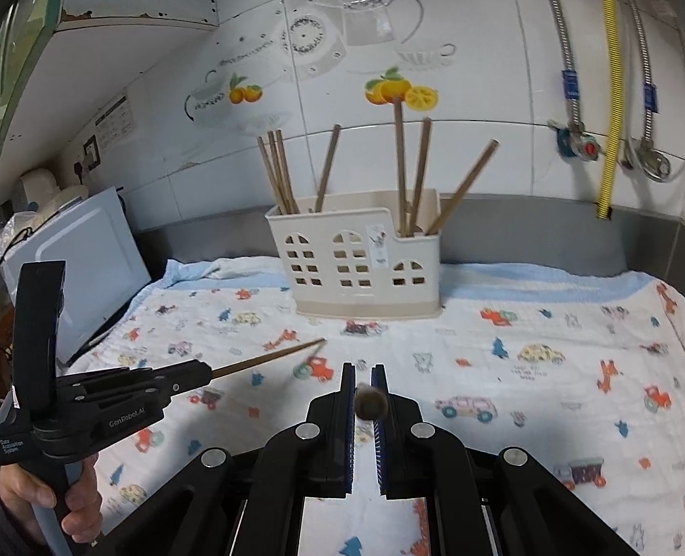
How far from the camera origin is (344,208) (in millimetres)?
369

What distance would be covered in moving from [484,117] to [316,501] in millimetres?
473

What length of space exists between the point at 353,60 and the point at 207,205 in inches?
15.03

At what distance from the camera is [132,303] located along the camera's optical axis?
1.716ft

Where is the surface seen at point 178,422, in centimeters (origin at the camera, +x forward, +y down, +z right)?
(26.9, 15.5, -18.4)

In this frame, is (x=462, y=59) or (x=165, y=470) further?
(x=462, y=59)

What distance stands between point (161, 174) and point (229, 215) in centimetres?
22.0

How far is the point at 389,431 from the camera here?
76 mm

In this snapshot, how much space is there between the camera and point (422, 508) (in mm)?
167

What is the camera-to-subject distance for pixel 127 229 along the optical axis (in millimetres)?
533

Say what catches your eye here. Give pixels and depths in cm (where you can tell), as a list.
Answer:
- cream house-shaped utensil holder (360, 267): 33.7 cm
- yellow hose (616, 86)
- white appliance (81, 278)

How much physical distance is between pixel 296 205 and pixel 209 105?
0.28 m

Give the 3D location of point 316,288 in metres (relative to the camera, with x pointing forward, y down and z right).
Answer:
(0.375, 0.013, -0.033)

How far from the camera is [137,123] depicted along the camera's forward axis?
1.586ft

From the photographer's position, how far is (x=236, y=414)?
274mm

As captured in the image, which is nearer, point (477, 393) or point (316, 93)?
point (477, 393)

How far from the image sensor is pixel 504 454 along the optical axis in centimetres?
5.6

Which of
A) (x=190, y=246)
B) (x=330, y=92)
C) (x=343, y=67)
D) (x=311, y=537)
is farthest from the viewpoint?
(x=190, y=246)
